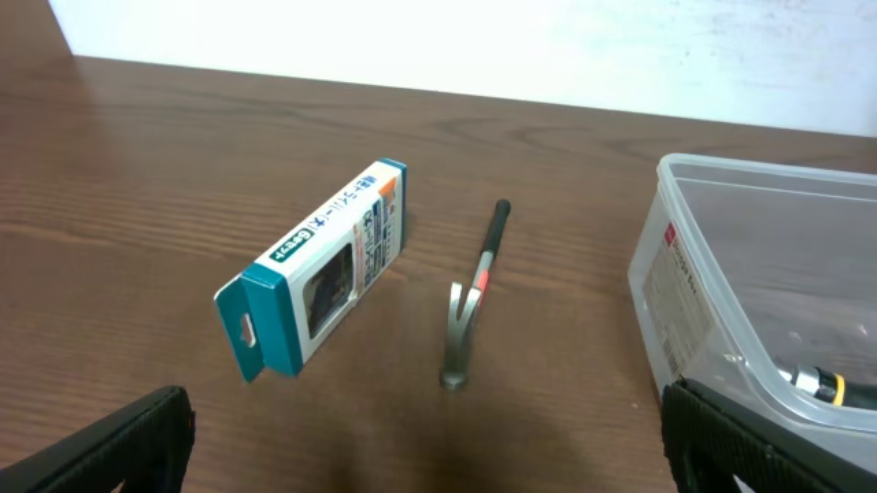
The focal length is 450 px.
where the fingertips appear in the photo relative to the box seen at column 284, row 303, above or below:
below
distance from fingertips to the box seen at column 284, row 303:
15 cm
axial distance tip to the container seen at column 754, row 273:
22 cm
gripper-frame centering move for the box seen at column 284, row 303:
left 8 cm and down 5 cm
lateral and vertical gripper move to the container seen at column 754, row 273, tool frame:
right 24 cm and down 9 cm
